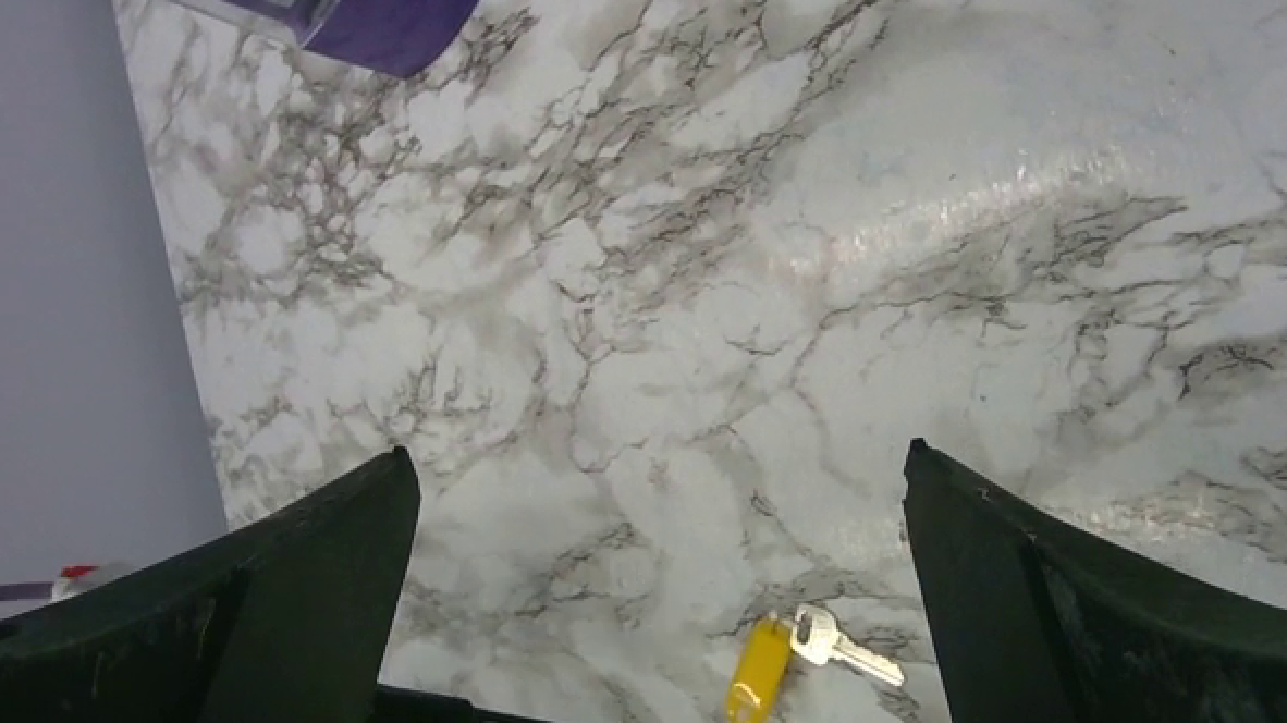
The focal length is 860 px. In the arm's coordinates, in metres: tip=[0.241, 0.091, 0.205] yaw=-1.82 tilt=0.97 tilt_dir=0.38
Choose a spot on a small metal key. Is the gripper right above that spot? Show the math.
Small metal key: at (815, 636)
Going straight down, the gripper lands at: (1043, 347)
Error right in the picture ≈ -0.093 m
Error up in the picture ≈ -0.134 m
Picture right, in the arm's axes = (cos(yaw), sin(yaw)) = (cos(-1.82), sin(-1.82)) = (-0.247, -0.969)
Picture up, in the arm's axes = (-sin(yaw), cos(yaw)) = (0.969, -0.247)
Move = error right * picture right + error up * picture up = -0.093 * (-0.247, -0.969) + (-0.134) * (0.969, -0.247) = (-0.107, 0.123) m
New position = tip + move = (0.241, 0.091) + (-0.107, 0.123) = (0.134, 0.214) m
Distance to move = sqrt((-0.107)^2 + 0.123^2) = 0.163 m
Lined up (within 0.02 m)? 0.163 >= 0.02, so no
